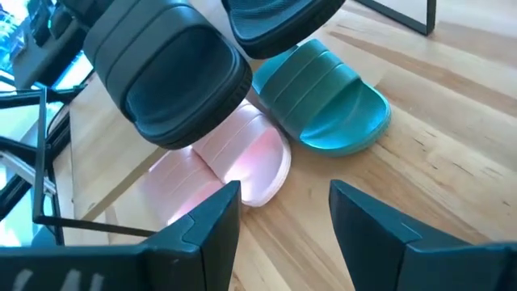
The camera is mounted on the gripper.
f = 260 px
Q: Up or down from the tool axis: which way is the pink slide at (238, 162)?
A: down
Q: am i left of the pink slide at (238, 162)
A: no
